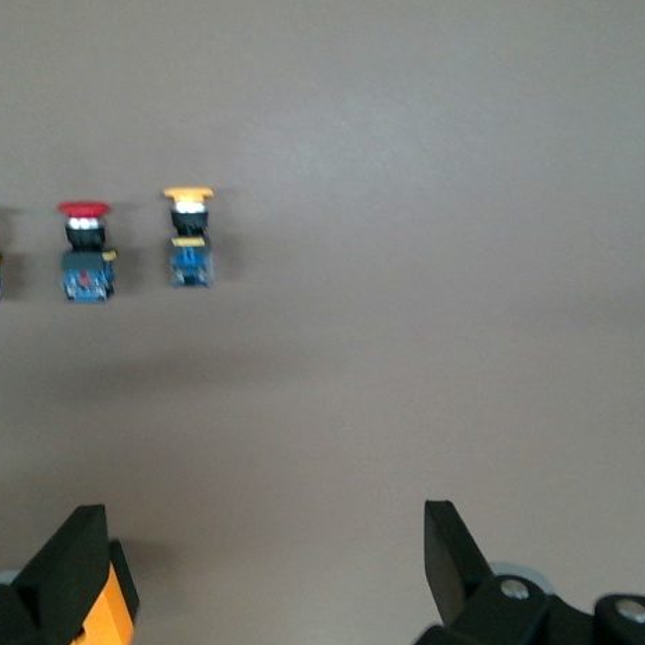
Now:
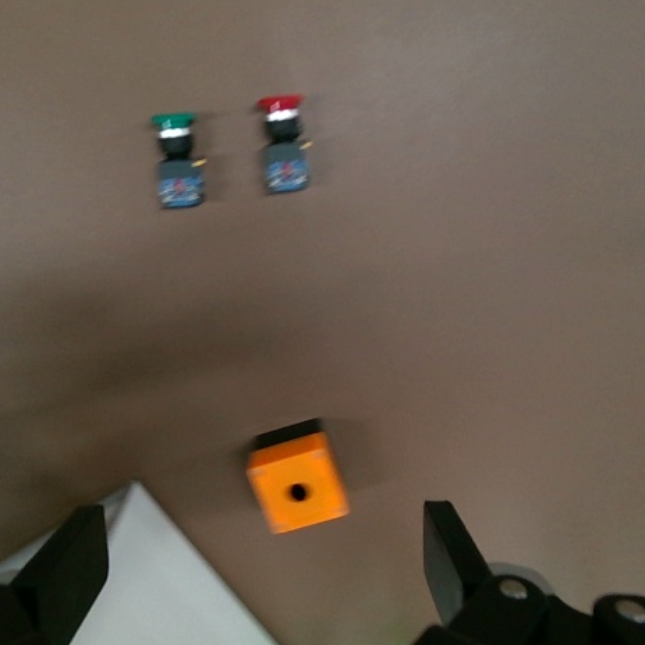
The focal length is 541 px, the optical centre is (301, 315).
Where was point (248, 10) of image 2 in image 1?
[60, 110]
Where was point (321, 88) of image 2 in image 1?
[134, 198]
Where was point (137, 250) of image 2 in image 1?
out of view
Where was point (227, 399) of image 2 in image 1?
[14, 512]
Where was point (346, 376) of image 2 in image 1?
[148, 497]
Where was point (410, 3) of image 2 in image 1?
[231, 126]
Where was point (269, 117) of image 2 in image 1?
[67, 224]
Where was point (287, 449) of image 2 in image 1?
hidden
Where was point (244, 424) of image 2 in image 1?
[32, 540]
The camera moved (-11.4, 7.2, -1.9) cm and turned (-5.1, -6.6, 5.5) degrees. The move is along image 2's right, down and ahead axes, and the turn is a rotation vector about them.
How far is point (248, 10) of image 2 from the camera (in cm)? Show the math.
In image 1: (60, 110)
Lens distortion: small
With the camera's turn undone = (60, 110) rotated by (5.1, 6.6, -5.5) degrees = (104, 85)
Parallax in x = 104 - 248 = -144 px
Pixels from centre = 104 - 301 = -197 px
Depth = (focal length * move right - pixels from centre * move ahead) / parallax = (541 * (-11.4) - (-197) * (-1.9)) / (-144) = (-6167.4 - 374.3) / (-144) = -6541.7 / (-144) = 45.4 cm
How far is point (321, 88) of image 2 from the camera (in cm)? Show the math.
In image 1: (134, 198)
Lens distortion: small
With the camera's turn undone = (134, 198) rotated by (5.1, 6.6, -5.5) degrees = (185, 164)
Parallax in x = 185 - 321 = -136 px
Pixels from centre = 185 - 301 = -116 px
Depth = (focal length * move right - pixels from centre * move ahead) / parallax = (541 * (-11.4) - (-116) * (-1.9)) / (-136) = (-6167.4 - 220.4) / (-136) = -6387.8 / (-136) = 47.0 cm
